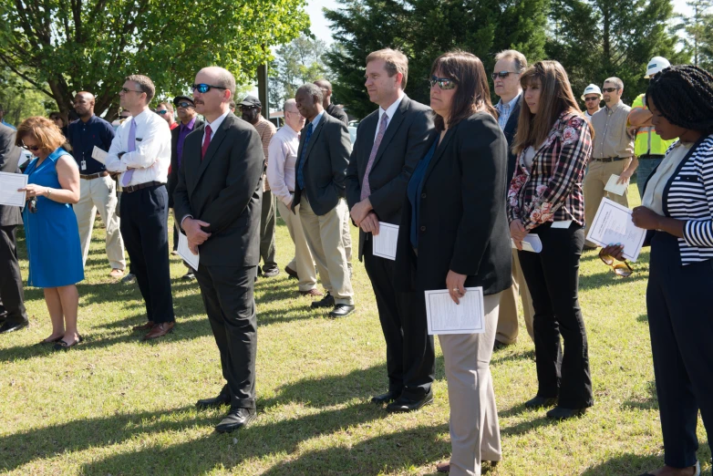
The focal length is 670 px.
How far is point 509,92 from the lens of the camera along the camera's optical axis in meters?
5.37

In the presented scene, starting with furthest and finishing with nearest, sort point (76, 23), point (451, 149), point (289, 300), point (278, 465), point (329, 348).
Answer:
point (76, 23), point (289, 300), point (329, 348), point (278, 465), point (451, 149)

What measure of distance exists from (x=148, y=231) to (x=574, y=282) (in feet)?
14.5

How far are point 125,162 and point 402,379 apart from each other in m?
3.74

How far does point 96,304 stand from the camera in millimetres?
8344

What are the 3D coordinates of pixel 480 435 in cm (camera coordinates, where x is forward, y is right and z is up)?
(343, 63, -101)

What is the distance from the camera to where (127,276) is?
9.66 m

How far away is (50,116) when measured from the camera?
13789 millimetres

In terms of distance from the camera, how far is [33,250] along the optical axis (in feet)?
21.3

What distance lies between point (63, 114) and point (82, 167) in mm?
6219

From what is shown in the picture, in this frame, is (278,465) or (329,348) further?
(329,348)

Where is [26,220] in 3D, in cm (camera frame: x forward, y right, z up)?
(657, -324, 17)

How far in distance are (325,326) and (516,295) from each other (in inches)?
81.3

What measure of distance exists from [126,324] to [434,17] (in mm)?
21478

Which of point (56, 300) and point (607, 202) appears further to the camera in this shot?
point (56, 300)

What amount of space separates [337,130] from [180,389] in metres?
3.02

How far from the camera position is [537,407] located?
458 centimetres

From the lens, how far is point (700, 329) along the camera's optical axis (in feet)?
10.1

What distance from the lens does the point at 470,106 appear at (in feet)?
11.3

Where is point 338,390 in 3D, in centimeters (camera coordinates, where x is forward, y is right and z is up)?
(518, -14, -118)

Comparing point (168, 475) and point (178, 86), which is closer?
point (168, 475)

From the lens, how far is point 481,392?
3.43 metres

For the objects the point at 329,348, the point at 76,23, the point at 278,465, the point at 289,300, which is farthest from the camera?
the point at 76,23
